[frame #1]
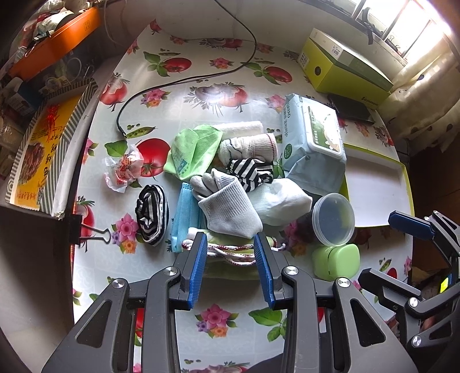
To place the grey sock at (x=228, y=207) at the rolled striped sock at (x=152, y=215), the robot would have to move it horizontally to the left in the image.
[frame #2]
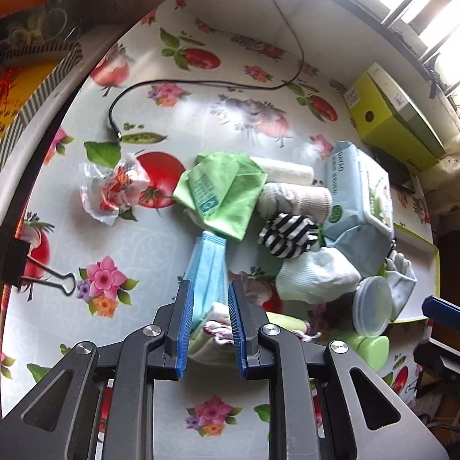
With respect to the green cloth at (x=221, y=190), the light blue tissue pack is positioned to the right in the frame.
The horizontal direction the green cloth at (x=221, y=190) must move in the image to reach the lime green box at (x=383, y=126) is right.
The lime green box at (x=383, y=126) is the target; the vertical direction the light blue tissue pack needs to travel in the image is up.
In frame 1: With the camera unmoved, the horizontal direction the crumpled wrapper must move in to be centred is right.
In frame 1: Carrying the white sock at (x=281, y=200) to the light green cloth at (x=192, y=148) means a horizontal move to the left in the frame.
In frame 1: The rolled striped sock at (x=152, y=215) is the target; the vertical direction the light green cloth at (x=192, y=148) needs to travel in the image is down.
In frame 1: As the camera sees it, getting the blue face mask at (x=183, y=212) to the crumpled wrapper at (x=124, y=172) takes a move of 96 millimeters left, 54 millimeters up and 15 millimeters forward.
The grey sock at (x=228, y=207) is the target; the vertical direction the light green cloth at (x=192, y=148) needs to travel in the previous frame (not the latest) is down.
